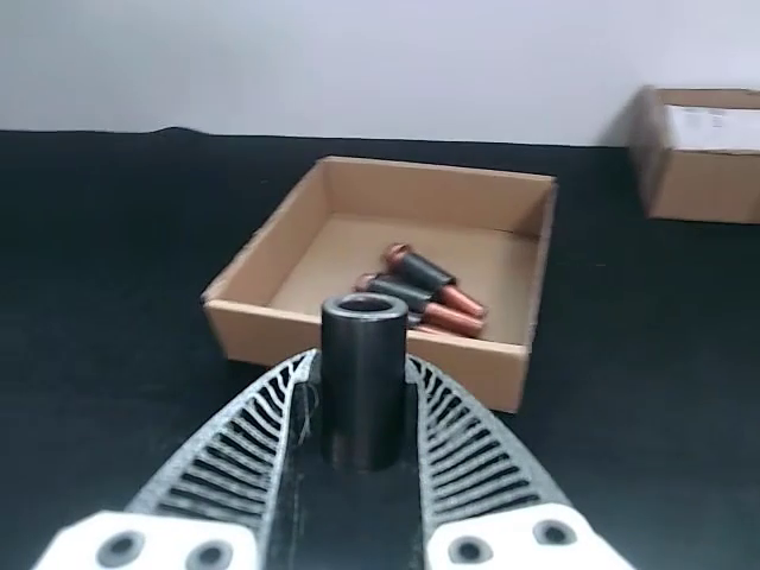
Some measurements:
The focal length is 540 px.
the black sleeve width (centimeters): 1.8
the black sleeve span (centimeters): 3.9
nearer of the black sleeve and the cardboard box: black sleeve
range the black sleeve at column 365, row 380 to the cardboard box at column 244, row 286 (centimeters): 21.4
